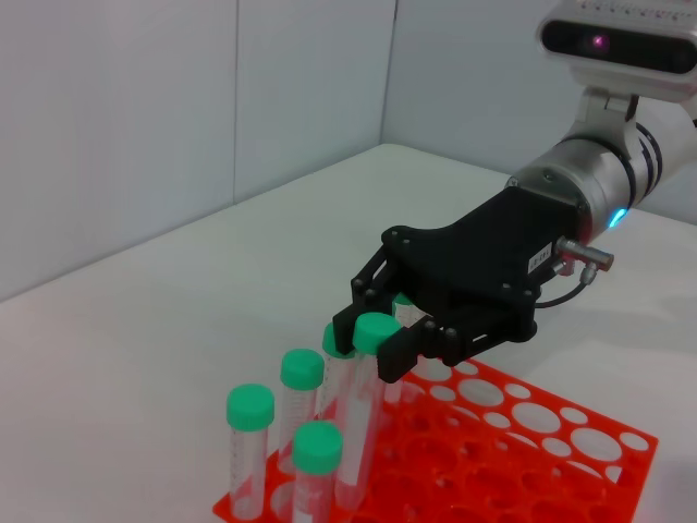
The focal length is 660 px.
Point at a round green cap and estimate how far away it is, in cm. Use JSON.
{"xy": [251, 402], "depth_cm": 29.1}
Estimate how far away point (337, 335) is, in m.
0.330
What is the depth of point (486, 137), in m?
0.990
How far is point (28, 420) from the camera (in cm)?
43.0
